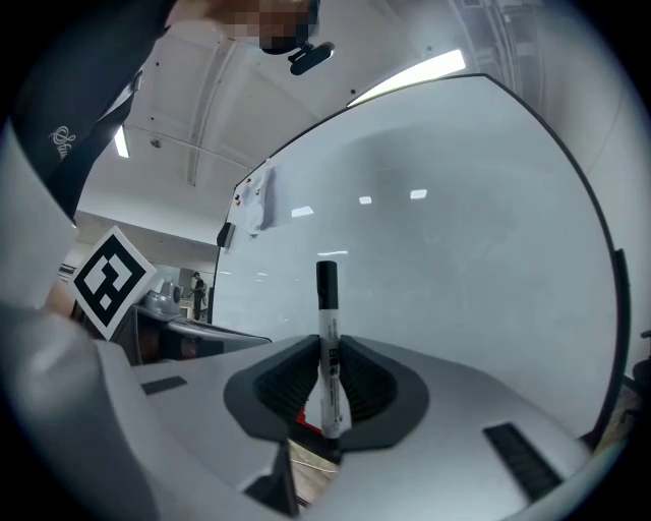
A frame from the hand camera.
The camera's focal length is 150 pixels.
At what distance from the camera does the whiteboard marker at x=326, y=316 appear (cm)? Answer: The camera is 11.2 centimeters from the whiteboard marker at x=326, y=316.
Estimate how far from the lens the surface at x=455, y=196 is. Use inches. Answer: Looks like 7.5 inches.
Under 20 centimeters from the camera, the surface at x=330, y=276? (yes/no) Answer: yes
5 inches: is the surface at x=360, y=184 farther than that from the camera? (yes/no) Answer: yes
